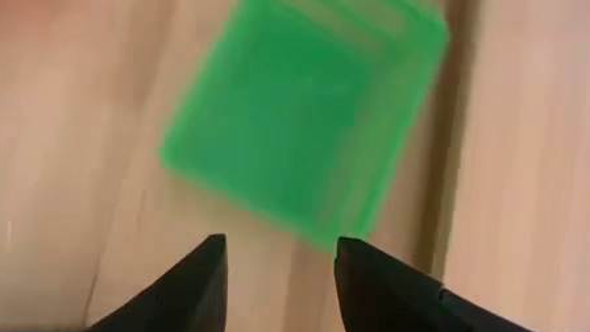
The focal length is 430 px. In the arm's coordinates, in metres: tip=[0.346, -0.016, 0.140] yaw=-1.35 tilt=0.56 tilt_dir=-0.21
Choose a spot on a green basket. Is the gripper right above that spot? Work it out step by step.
Green basket: pixel (296, 115)
Going straight down, the gripper lands at: (198, 243)
Offset right in the picture ≈ 0.063 m
Offset up in the picture ≈ 0.083 m
Picture right, in the arm's axes = (cos(yaw), sin(yaw)) = (cos(-1.35), sin(-1.35)) = (0.219, -0.976)
Picture up, in the arm's axes = (-sin(yaw), cos(yaw)) = (0.976, 0.219)
Move = offset right × picture right + offset up × picture up = 0.063 × (0.219, -0.976) + 0.083 × (0.976, 0.219) = (0.095, -0.043) m
Goal = tip + move = (0.346, -0.016) + (0.095, -0.043) = (0.441, -0.059) m
Length of the move = √(0.095² + (-0.043)²) = 0.104 m
Lined up (within 0.02 m)? 0.104 ≥ 0.02, so no
